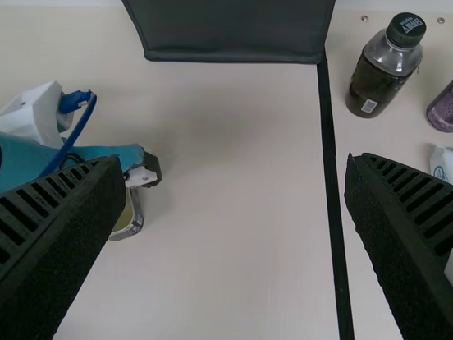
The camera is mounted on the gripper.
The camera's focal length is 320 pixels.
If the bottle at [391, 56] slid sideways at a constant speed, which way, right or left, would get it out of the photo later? left
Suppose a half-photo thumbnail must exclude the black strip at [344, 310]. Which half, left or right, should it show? left
